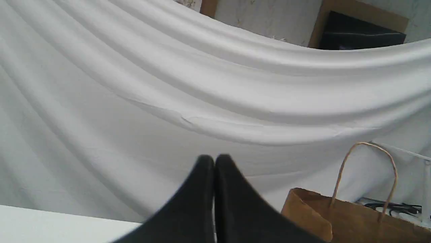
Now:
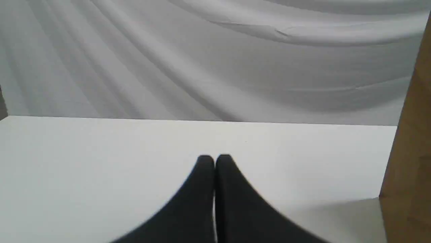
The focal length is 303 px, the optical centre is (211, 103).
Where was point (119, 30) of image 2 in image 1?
[13, 84]
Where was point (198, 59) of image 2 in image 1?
[98, 129]
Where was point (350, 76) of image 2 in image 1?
[240, 167]
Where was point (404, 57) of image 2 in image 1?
[285, 158]
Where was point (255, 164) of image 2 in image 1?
out of view
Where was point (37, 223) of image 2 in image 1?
out of view
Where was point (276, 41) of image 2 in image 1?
[180, 126]
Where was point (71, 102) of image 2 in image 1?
out of view
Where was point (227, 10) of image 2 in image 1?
[138, 89]
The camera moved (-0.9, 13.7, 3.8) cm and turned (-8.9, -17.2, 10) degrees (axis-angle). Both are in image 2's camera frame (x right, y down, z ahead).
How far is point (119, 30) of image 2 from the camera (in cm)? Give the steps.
Same point in image 1: (13, 84)
Lens distortion: small
With the camera's turn undone = (13, 84) rotated by (8.9, 17.2, -10) degrees = (118, 65)
Shift in y = 65 - 30 = 35 px
Pixels from centre = 65 - 103 = -38 px
Depth = (focal length * move down - pixels from centre * move ahead) / shift = (303 * 13.7 - (-38) * 3.8) / 35 = (4151.1 - (-144.4)) / 35 = 4295.5 / 35 = 122.7 cm
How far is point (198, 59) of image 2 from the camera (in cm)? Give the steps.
Same point in image 1: (98, 129)
Lens distortion: small
With the camera's turn undone = (98, 129) rotated by (8.9, 17.2, -10) degrees = (196, 92)
Shift in y = 92 - 59 = 33 px
Pixels from centre = 92 - 103 = -11 px
Depth = (focal length * move down - pixels from centre * move ahead) / shift = (303 * 13.7 - (-11) * 3.8) / 33 = (4151.1 - (-41.8)) / 33 = 4192.9 / 33 = 127.1 cm
